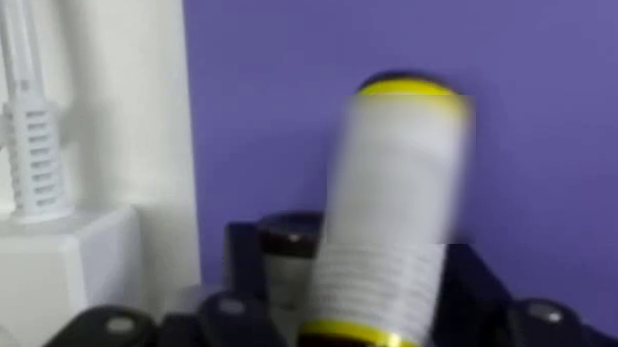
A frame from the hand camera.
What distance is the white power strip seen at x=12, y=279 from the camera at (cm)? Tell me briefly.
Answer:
The depth is 15.6 cm.
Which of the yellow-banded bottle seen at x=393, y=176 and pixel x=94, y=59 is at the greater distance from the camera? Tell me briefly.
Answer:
Pixel x=94, y=59 is further.
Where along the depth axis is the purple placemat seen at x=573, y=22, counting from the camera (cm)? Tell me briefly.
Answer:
Around 17.2 cm.
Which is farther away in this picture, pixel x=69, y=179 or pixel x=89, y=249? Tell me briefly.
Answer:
That would be pixel x=69, y=179.
